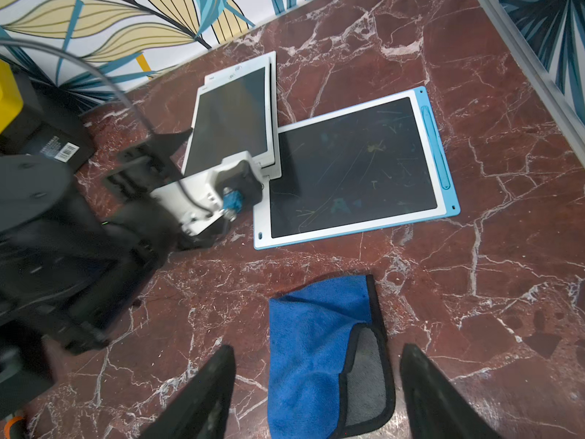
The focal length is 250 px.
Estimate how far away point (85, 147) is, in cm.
51.8
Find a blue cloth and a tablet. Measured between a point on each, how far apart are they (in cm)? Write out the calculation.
Blue cloth: at (315, 314), depth ≈ 29.8 cm
Tablet: at (366, 177), depth ≈ 35.7 cm
Offset in the image plane ≈ 17.9 cm
Depth offset = 35.7 - 29.8 = 5.9 cm
Straight-line distance = sqrt(offset in the image plane^2 + depth offset^2) = sqrt(17.9^2 + 5.9^2) = 18.8 cm
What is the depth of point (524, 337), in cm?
26.4
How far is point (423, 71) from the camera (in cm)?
38.0
